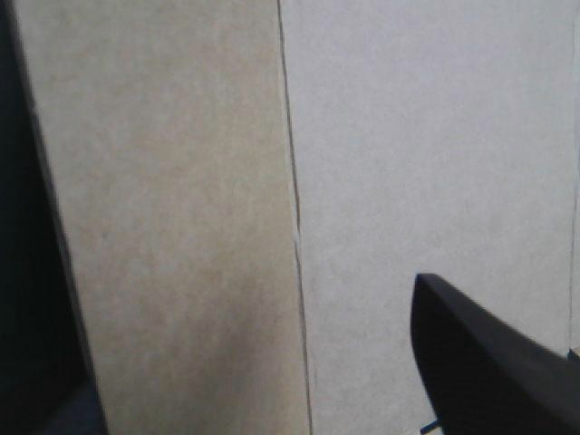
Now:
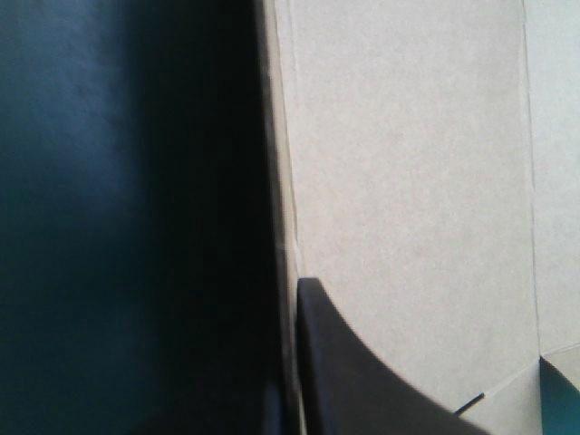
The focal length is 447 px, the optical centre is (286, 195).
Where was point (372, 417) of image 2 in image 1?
on the gripper
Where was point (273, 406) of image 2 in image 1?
on the gripper
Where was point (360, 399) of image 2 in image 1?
on the gripper
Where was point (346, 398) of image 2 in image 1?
on the gripper
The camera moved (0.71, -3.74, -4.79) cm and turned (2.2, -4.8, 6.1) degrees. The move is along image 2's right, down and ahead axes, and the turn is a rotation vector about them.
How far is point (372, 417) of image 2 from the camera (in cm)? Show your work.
Match in image 1: it moves with the camera, so can't triangulate
Depth ≈ 6.1 cm
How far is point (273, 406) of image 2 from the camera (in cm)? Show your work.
Match in image 1: it moves with the camera, so can't triangulate
Depth ≈ 6.5 cm
